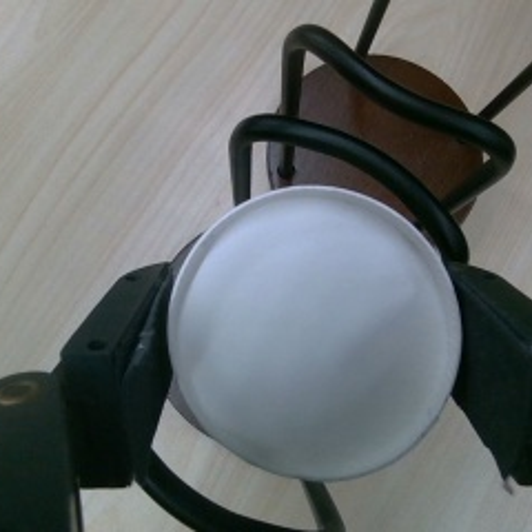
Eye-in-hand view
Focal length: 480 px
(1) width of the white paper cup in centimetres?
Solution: 5.1 cm.
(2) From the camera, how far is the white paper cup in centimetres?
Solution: 8.4 cm.
